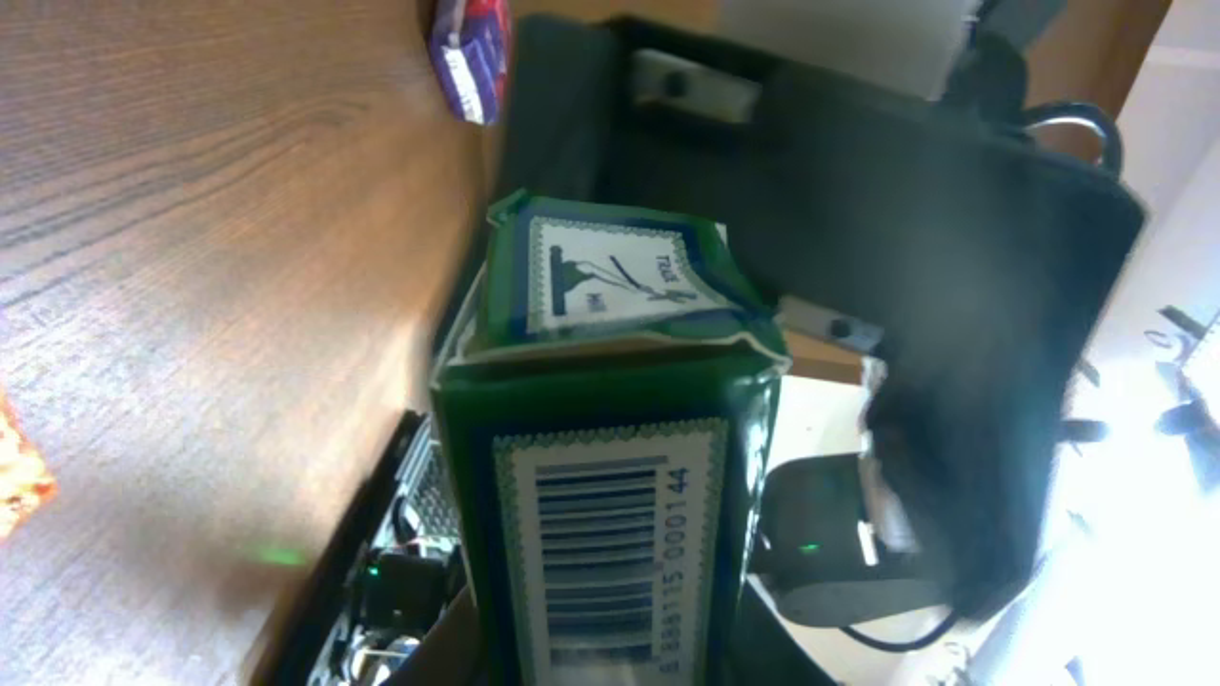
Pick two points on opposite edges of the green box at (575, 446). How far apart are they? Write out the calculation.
True span: about 2.6 cm
Edges: (436, 417), (761, 485)
Apparent span = sqrt((761 - 436)^2 + (485 - 417)^2) = 332 px
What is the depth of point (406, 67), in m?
0.543
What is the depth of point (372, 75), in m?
0.480
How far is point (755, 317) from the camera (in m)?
0.050
